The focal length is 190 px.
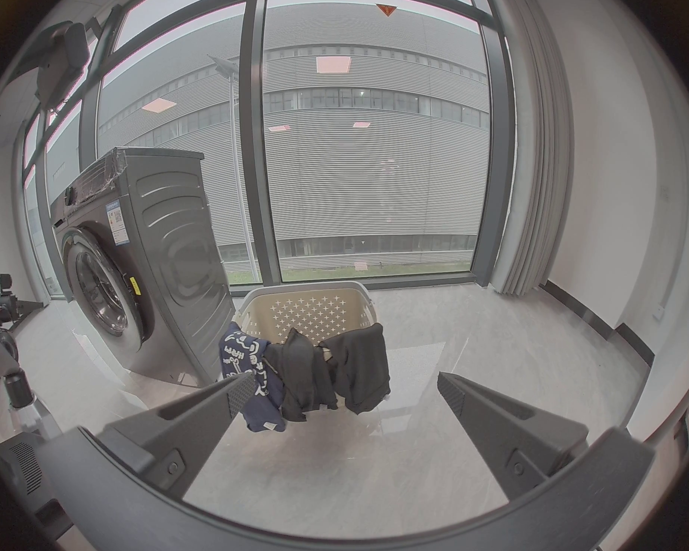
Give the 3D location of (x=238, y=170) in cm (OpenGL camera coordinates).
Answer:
(-59.2, 59.0, -92.0)

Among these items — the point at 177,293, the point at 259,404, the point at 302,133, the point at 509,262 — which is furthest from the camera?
the point at 509,262

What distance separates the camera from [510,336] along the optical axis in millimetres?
802

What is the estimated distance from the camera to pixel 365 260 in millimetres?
1275

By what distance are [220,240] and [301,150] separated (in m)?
0.745

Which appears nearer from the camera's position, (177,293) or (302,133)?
(177,293)

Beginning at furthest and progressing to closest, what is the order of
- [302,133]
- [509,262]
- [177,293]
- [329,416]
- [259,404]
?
[509,262] → [302,133] → [329,416] → [177,293] → [259,404]

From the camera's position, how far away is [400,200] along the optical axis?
3.675 ft

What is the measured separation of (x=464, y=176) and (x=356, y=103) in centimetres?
80.5

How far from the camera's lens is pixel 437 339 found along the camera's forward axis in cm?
84.7

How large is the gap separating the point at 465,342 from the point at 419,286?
1.791 feet

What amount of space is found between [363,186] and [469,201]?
29.35 inches

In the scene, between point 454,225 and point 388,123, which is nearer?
point 388,123

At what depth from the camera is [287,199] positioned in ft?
3.462

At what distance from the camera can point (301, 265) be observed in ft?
4.093

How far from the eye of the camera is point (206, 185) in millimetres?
939

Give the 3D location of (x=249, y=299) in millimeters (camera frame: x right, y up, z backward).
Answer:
(-297, -74, -566)

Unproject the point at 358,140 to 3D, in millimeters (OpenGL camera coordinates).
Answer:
(79, 750, -944)

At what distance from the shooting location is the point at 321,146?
945 mm

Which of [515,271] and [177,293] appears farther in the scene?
[515,271]

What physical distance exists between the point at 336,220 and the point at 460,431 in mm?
1152

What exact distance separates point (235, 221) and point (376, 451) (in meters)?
1.289

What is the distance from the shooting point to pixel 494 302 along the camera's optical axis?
1077 mm
